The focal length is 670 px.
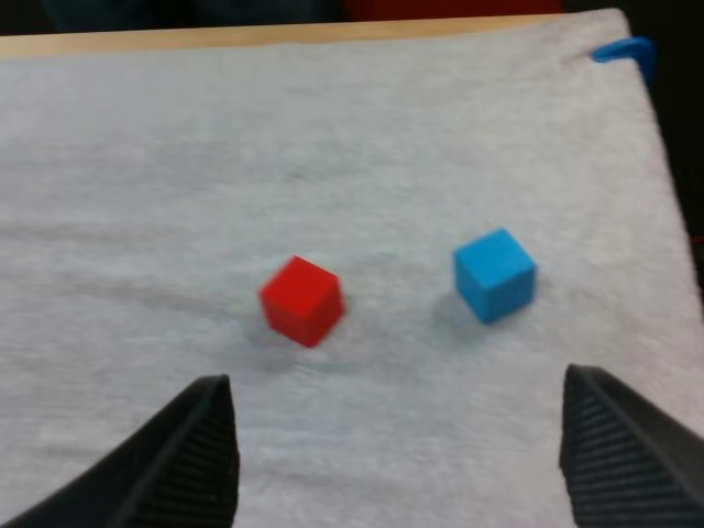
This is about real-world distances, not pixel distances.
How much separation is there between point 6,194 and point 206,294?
0.748ft

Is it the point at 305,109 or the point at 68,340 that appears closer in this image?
the point at 68,340

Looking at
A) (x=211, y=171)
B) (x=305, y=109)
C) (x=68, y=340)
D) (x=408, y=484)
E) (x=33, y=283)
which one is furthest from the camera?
(x=305, y=109)

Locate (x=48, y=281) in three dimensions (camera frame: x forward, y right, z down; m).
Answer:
(0.510, -0.235, 0.005)

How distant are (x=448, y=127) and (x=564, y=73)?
126 mm

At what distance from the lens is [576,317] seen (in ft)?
1.45

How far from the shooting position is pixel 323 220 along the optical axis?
0.52m

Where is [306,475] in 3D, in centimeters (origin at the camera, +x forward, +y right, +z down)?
(39.3, -3.1, 11.8)

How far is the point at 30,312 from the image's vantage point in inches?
19.35

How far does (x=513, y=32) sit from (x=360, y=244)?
30.2 centimetres

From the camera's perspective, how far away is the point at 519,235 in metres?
0.49

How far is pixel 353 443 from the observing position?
0.40 m

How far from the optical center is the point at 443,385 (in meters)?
0.42

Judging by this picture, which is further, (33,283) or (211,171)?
(211,171)

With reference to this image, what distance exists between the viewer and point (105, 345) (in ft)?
1.53

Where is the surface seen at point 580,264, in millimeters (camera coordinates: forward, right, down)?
(470, 154, -7)

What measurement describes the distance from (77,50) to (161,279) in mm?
359

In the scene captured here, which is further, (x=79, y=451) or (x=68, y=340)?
(x=68, y=340)

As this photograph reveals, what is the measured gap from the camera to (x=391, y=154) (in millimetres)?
563

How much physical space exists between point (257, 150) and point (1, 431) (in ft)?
0.96

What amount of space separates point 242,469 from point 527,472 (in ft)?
0.54

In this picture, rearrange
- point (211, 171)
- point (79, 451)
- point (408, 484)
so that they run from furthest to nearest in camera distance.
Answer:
point (211, 171) > point (79, 451) > point (408, 484)

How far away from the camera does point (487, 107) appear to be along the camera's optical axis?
0.59 m
